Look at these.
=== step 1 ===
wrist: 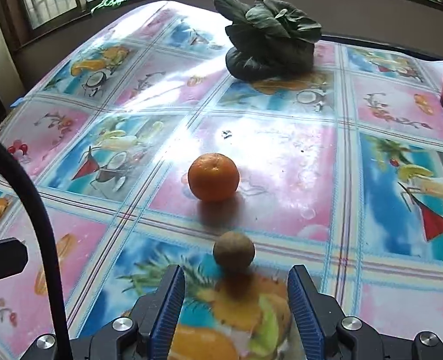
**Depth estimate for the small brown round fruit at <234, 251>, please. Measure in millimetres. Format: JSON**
{"result_mm": 138}

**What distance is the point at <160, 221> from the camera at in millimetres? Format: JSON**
{"result_mm": 183}

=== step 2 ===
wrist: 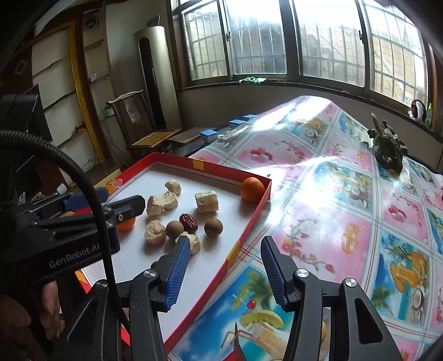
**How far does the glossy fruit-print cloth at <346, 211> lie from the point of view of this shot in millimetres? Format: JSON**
{"result_mm": 208}

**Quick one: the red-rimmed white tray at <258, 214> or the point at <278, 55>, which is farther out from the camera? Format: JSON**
{"result": "point at <278, 55>"}

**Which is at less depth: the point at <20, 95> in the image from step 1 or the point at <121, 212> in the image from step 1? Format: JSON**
{"result": "point at <121, 212> in the image from step 1"}

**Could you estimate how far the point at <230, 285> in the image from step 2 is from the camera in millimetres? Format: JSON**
{"result_mm": 159}

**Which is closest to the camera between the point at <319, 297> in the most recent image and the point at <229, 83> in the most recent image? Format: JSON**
{"result": "point at <319, 297> in the most recent image"}

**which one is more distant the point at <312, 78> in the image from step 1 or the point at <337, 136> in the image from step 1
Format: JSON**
{"result": "point at <312, 78> in the image from step 1"}

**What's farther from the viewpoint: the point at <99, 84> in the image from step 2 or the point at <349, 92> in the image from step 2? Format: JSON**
{"result": "point at <99, 84> in the image from step 2"}

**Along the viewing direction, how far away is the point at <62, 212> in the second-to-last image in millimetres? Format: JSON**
{"result_mm": 207}

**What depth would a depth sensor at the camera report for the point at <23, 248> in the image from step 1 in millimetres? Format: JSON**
{"result_mm": 109}

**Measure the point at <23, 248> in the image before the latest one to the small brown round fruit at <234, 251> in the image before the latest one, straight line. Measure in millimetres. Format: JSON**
{"result_mm": 114}

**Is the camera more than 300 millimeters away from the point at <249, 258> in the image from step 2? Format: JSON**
{"result": false}

